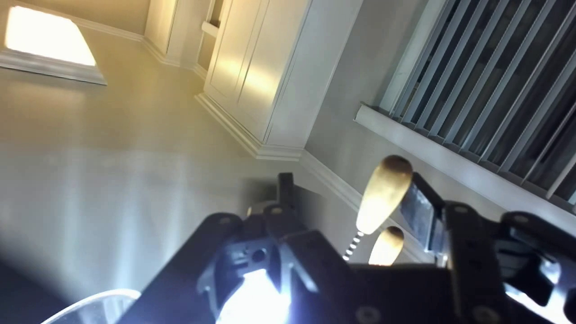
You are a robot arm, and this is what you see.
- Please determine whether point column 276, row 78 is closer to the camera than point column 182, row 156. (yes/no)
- No
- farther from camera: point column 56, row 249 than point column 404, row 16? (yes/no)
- No
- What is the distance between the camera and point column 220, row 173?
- Close to 151 centimetres.
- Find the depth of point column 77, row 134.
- Around 136 centimetres.
